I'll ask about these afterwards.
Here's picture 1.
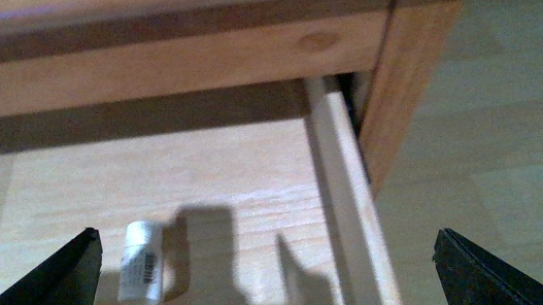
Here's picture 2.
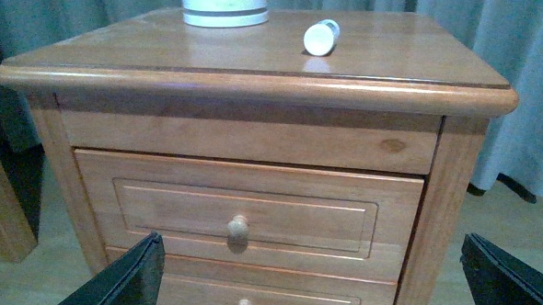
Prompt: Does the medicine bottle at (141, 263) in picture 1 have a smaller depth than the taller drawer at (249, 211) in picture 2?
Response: Yes

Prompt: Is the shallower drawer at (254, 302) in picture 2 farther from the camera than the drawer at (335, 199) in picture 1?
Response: Yes

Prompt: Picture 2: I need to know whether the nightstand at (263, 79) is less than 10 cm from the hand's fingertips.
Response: No

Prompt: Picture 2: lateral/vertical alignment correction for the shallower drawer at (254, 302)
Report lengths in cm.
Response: 4.5 to the left and 34.2 down

